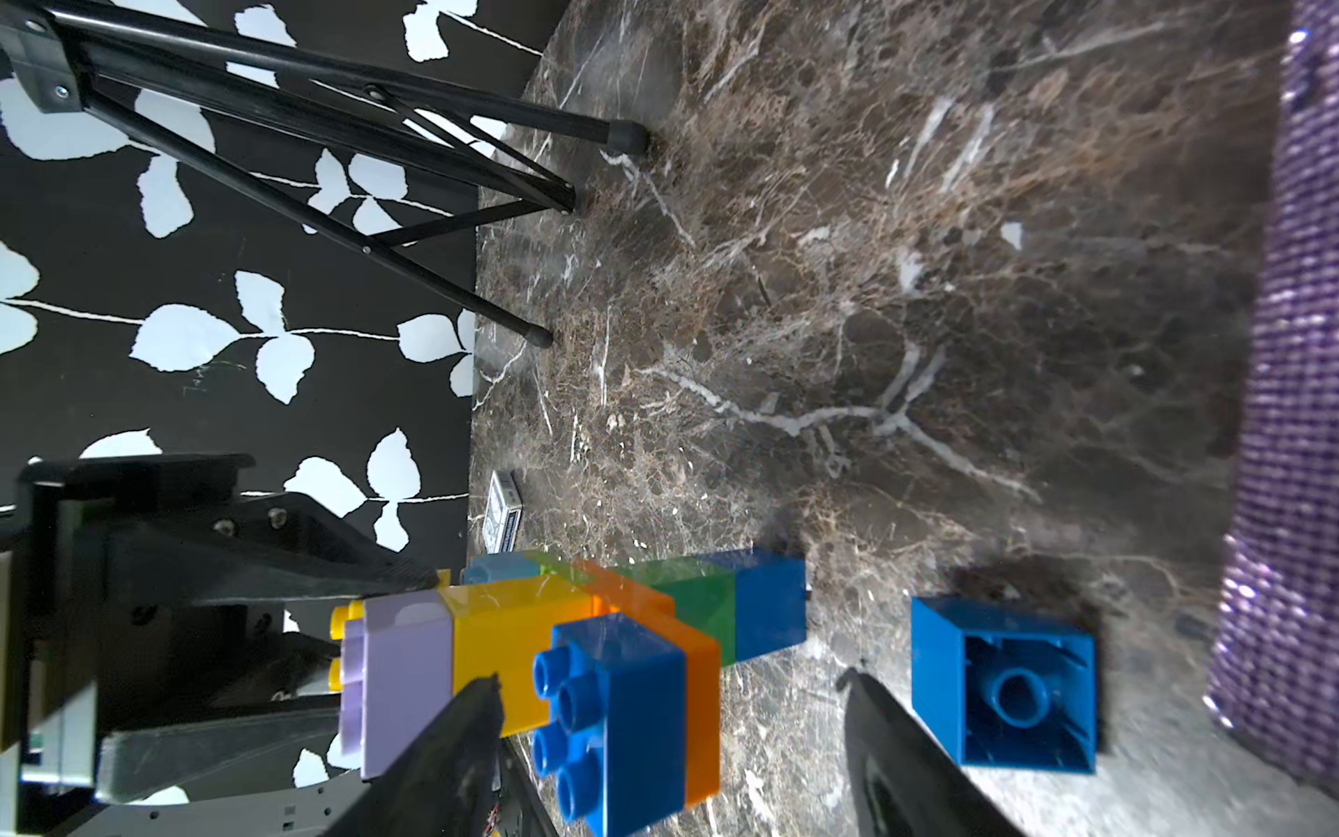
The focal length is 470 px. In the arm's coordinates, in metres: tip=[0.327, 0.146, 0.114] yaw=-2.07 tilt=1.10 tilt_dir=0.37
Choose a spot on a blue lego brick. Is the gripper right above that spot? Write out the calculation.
Blue lego brick: at (1001, 667)
Going straight down, the gripper lands at: (666, 698)
Error right in the picture ≈ 0.026 m
Error up in the picture ≈ -0.002 m
Picture right, in the arm's axes = (cos(yaw), sin(yaw)) = (cos(-2.07), sin(-2.07)) = (-0.479, -0.878)
Picture up, in the arm's axes = (-sin(yaw), cos(yaw)) = (0.878, -0.479)
Move = error right · picture right + error up · picture up = 0.026 · (-0.479, -0.878) + (-0.002) · (0.878, -0.479) = (-0.014, -0.022) m
Goal = tip + move = (0.327, 0.146) + (-0.014, -0.022) = (0.313, 0.124) m
Length of the move = √((-0.014)² + (-0.022)²) = 0.026 m
Lined up (within 0.02 m)? 0.026 ≥ 0.02, so no
